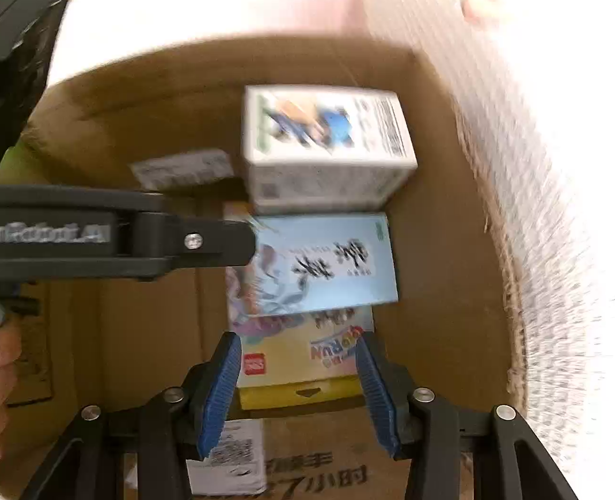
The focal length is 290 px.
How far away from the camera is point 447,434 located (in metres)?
0.057

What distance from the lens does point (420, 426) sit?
0.065 metres

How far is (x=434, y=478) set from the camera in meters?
0.044

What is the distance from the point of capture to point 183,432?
0.198 feet

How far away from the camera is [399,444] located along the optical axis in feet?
0.200

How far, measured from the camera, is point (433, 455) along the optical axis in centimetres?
5.1

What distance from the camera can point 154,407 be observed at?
0.064m

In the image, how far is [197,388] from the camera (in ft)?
0.249

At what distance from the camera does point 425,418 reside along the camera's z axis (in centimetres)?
6.5
